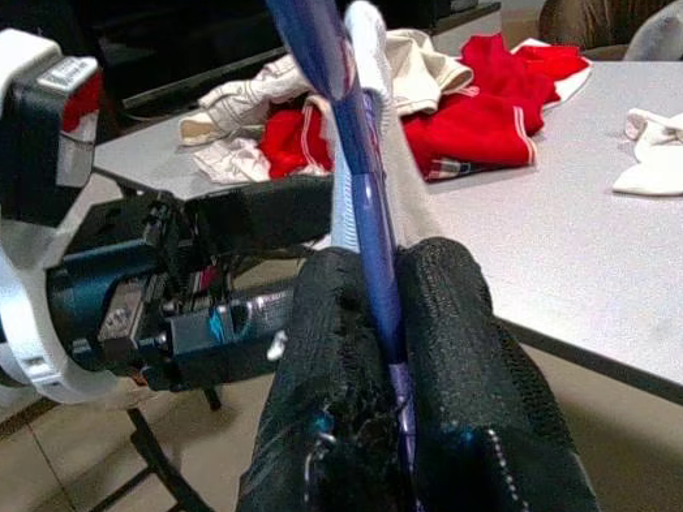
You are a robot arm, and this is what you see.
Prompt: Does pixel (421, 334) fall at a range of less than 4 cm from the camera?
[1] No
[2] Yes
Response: 1

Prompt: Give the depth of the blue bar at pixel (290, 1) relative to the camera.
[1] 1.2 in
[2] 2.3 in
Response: 2

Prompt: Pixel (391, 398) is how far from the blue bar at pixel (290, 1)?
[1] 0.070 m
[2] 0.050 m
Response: 2

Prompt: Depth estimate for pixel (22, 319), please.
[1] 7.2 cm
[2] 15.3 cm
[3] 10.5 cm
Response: 2

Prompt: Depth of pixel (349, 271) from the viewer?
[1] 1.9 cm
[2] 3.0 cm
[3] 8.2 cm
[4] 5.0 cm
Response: 3

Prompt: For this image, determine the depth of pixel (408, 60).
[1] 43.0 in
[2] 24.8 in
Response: 2

